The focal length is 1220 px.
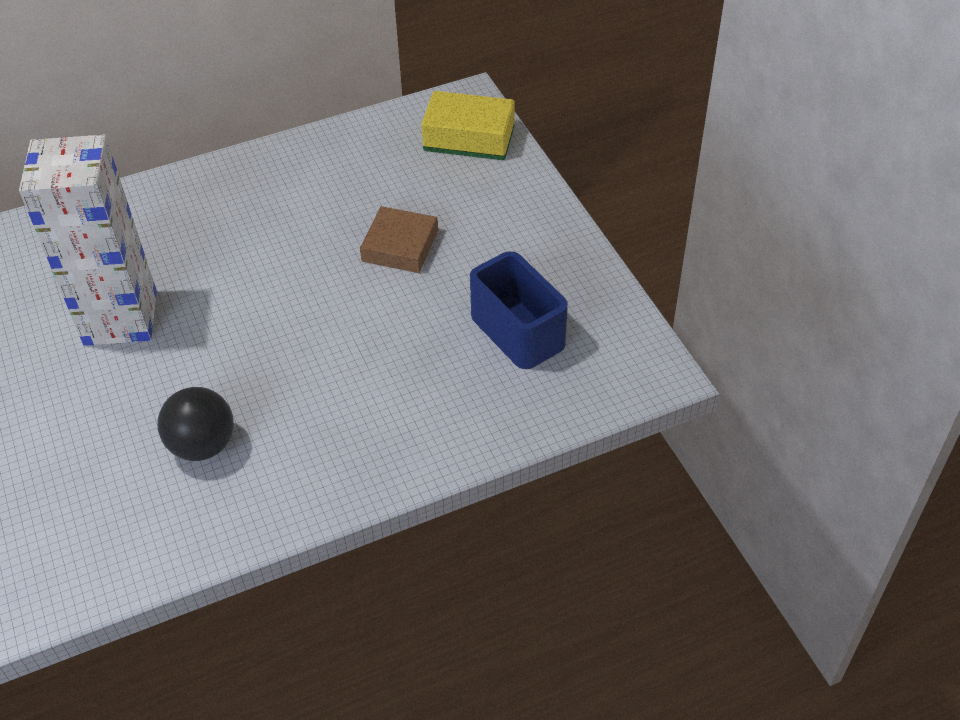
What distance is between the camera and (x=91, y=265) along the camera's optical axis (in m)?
1.117

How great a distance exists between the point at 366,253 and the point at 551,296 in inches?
8.44

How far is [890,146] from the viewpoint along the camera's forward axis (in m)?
1.338

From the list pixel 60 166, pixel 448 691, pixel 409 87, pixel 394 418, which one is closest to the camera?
pixel 60 166

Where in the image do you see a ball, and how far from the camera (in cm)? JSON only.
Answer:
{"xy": [195, 423], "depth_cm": 106.2}

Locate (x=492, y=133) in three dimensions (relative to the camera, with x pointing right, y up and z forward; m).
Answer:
(0.014, 0.248, 1.335)

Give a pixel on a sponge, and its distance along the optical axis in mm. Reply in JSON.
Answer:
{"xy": [468, 125], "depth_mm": 1342}

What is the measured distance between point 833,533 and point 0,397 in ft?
3.787

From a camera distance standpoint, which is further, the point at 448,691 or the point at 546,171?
the point at 448,691

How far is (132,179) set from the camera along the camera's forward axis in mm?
1355

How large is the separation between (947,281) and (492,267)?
0.514m

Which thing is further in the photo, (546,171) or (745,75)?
(745,75)

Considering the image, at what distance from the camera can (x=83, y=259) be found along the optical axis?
1110mm

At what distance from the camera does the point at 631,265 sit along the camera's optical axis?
2.533 metres

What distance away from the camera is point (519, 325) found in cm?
112.8

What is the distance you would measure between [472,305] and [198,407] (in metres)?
0.287

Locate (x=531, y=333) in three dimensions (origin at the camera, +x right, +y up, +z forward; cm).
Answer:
(4.8, 2.5, 113.1)

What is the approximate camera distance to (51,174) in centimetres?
105.3

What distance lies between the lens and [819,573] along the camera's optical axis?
1840mm
